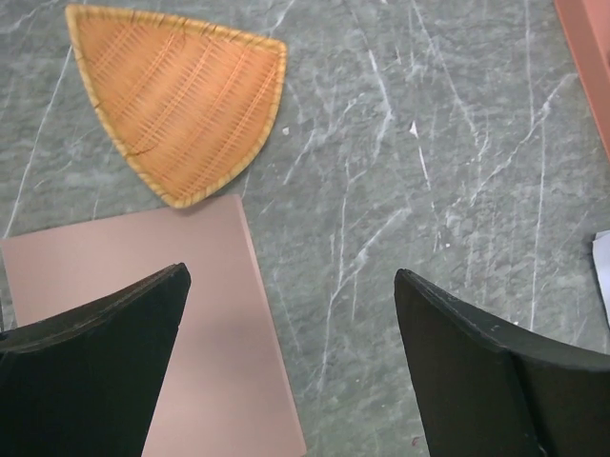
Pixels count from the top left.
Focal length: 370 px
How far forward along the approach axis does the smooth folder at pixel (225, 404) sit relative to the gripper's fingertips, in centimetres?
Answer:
3.0 centimetres
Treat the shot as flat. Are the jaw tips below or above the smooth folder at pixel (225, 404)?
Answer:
above
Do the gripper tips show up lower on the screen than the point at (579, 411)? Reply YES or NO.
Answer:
NO
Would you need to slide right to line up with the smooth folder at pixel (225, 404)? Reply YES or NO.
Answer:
NO
